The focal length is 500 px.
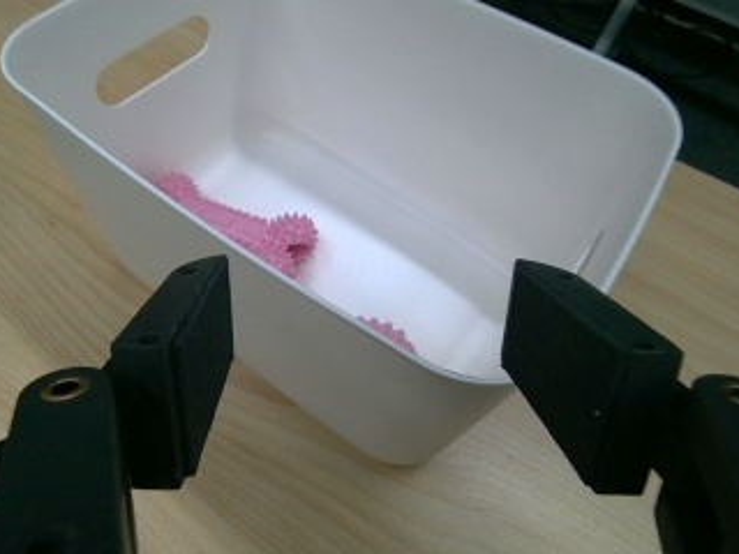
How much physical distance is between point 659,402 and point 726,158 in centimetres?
172.0

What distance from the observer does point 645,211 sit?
183 millimetres

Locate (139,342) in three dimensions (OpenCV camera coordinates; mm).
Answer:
(-33, 9, 69)

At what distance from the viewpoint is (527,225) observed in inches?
12.07

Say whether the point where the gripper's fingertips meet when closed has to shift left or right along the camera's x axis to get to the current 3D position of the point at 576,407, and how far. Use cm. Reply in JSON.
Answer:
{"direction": "right", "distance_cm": 3.3}

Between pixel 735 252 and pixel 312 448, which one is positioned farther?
pixel 735 252

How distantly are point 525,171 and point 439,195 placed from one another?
64 mm

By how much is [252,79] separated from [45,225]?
175mm

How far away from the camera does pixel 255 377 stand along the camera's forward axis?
11.31 inches

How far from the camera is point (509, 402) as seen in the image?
11.81 inches

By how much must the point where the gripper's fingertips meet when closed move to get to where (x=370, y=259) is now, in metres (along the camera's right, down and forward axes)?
(0.001, -0.018, 0.220)

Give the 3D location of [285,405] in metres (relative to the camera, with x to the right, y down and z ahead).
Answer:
(-0.048, 0.073, 0.281)

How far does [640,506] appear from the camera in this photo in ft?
0.914

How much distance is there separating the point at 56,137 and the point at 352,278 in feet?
0.601

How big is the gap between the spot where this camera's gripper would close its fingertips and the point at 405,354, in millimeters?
37

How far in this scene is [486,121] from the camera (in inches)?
11.35

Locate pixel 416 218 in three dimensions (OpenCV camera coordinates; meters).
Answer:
(0.032, -0.041, 0.350)

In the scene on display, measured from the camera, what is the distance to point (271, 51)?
1.095 ft

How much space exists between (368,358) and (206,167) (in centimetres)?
24.7

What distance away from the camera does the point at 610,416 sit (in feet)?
0.246

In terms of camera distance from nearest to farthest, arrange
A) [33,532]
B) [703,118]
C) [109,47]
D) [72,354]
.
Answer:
[33,532], [109,47], [72,354], [703,118]

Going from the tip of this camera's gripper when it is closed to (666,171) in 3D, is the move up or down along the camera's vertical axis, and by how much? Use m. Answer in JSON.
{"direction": "up", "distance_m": 0.045}

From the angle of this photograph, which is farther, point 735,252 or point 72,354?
point 735,252

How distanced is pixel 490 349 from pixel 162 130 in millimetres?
243

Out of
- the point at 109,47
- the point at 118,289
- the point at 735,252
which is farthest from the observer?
the point at 735,252

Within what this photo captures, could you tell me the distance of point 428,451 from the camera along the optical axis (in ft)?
0.733

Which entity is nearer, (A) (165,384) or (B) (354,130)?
(A) (165,384)
